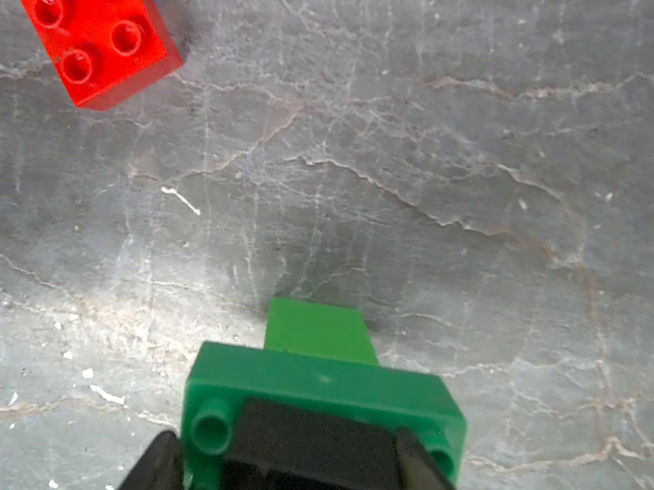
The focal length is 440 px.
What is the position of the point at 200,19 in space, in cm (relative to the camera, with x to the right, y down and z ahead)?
(-4.2, -6.9, 13.4)

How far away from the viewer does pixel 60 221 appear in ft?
0.48

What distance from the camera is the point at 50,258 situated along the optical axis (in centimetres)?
14.7

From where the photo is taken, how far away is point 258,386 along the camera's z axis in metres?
0.10

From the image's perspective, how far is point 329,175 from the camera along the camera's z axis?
14.8cm

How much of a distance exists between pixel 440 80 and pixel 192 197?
9.1cm

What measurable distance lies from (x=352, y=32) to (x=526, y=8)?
0.184 ft

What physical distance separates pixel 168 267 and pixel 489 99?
121mm

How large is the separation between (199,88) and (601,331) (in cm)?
15.9

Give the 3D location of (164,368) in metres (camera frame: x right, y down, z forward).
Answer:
(-0.060, 0.041, 0.158)

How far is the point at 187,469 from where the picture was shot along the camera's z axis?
97mm

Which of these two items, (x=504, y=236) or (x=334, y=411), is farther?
(x=504, y=236)

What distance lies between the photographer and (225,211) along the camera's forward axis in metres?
0.15

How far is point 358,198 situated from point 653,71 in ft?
0.33

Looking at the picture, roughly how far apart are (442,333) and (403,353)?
15 mm

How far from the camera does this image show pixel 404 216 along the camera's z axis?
153 mm

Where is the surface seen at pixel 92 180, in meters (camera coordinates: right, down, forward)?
(-0.081, -0.021, 0.143)

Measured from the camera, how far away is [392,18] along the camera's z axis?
139 millimetres

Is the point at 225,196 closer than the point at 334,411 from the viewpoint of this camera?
No

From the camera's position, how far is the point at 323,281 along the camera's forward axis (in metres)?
0.16
